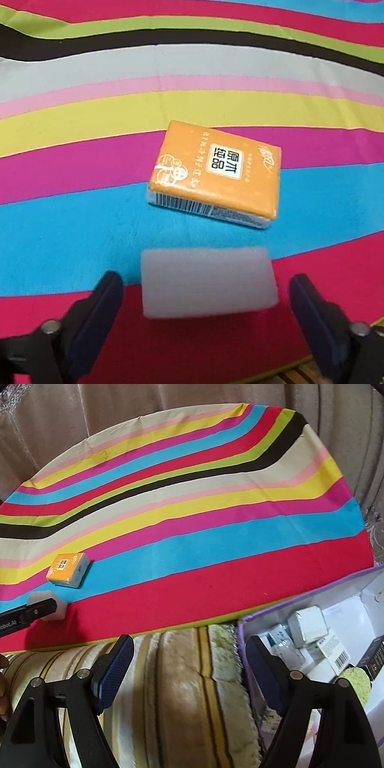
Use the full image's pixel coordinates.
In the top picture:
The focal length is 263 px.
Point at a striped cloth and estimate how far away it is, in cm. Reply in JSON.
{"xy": [33, 203], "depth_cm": 14.6}
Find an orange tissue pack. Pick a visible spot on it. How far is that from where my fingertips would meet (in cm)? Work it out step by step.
Where the fingertips would meet: at (205, 274), depth ~ 13.1 cm
Orange tissue pack: at (218, 179), depth ~ 14.2 cm
Ahead = object depth - fingertip depth = 14.2 - 13.1 = 1.1 cm
Right of the fingertips ~ 0.7 cm
Down from the fingertips ~ -4.9 cm
Straight-line distance = sqrt(ahead**2 + right**2 + down**2) = sqrt(1.1**2 + 0.7**2 + (-4.9)**2) = 5.1 cm
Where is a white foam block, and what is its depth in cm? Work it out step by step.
Location: (207, 281)
Opposite edges: (207, 248), (211, 316)
Size in pixels = sqrt((211 - 207)**2 + (316 - 248)**2) = 68 px
True size ~ 2.8 cm
Depth = focal length * true size / size in pixels = 263 * 2.8 / 68 = 10.8 cm
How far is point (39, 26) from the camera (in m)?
0.207
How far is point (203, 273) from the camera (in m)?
0.103
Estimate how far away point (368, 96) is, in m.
0.268
